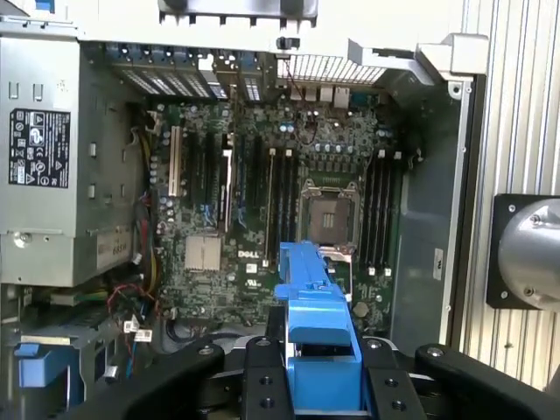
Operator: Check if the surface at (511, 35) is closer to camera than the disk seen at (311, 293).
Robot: no
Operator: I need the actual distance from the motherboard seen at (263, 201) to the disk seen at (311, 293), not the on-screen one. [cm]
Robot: 32.1
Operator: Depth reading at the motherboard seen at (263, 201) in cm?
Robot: 44.5
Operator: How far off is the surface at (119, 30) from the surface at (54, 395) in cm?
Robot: 39.3
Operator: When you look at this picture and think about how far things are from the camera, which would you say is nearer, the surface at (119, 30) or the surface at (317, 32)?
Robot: surface at (119, 30)
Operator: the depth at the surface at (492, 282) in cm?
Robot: 48.3
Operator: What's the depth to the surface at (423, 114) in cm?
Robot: 38.7
